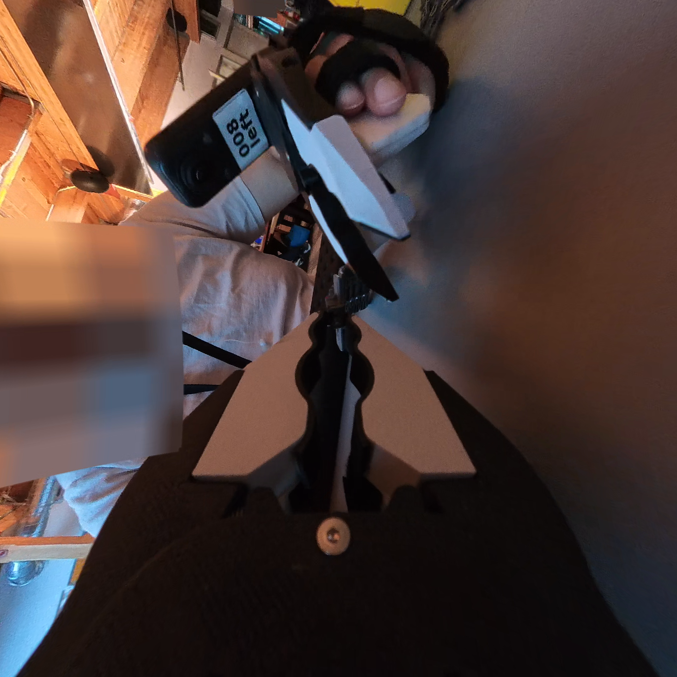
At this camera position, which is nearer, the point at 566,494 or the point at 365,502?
the point at 566,494

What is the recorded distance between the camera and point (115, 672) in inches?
1.46

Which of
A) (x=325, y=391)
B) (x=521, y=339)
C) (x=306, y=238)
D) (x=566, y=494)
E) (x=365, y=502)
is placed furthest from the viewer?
(x=306, y=238)

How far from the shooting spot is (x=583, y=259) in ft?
0.302

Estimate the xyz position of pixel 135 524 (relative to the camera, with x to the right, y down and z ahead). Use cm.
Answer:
(-4.0, 3.6, 5.5)

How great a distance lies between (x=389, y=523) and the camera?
5.2cm

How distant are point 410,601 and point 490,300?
11.3 centimetres

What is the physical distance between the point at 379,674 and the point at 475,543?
2.3cm

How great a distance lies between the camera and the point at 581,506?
0.260ft

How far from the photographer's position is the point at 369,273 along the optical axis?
0.548 feet

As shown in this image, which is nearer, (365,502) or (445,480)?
(445,480)

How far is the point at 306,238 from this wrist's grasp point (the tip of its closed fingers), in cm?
315.2

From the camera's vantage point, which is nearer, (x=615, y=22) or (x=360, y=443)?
(x=360, y=443)

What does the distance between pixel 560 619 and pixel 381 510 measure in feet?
0.450

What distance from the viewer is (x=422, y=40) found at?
160 millimetres

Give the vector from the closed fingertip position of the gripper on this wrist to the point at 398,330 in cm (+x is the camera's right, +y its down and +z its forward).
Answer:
(4.2, 0.8, 3.6)

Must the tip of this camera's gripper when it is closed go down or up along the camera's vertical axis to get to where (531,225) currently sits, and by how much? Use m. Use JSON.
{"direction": "up", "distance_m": 0.032}

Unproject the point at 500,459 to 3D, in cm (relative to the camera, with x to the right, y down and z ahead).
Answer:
(3.8, 2.9, 6.7)

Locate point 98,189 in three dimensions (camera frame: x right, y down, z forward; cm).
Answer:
(-323.7, -201.1, 382.6)

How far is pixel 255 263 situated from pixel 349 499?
14.49 inches

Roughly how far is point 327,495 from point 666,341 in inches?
8.85

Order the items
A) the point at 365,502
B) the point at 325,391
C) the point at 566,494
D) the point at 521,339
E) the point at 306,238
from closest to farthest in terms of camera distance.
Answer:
the point at 566,494 → the point at 521,339 → the point at 365,502 → the point at 325,391 → the point at 306,238

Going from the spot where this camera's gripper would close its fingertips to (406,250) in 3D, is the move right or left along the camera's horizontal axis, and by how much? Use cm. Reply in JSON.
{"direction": "right", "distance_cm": 4.9}

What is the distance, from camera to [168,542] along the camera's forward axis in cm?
5.3

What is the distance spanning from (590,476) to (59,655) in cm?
11.6

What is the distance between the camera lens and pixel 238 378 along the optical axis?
9.2cm

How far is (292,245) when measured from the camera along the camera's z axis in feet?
10.244
